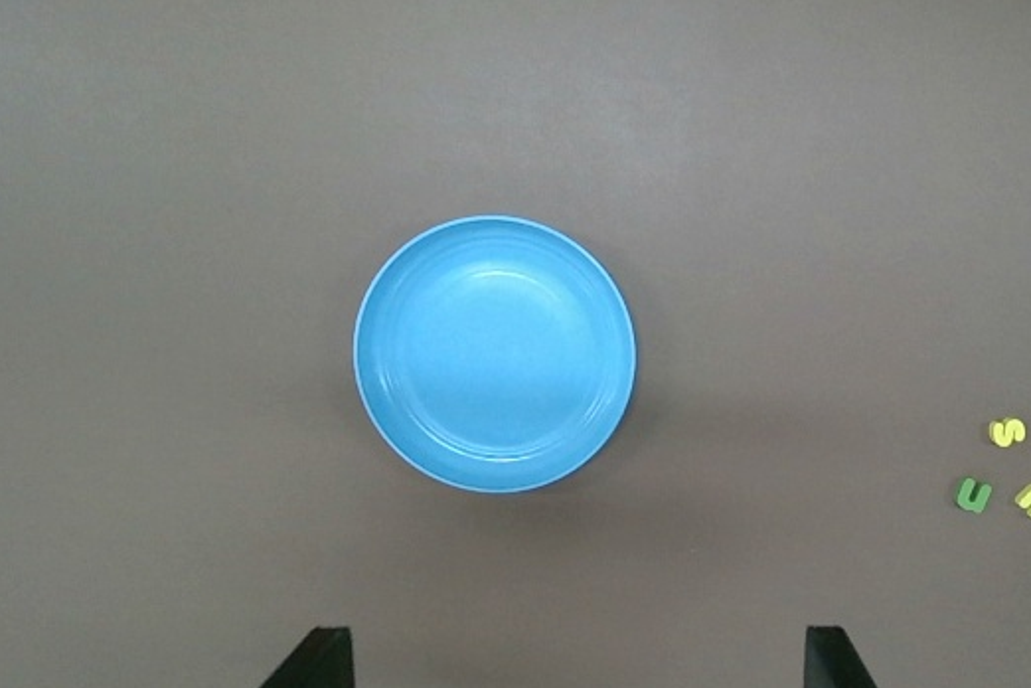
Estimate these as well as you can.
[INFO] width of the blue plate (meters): 0.198
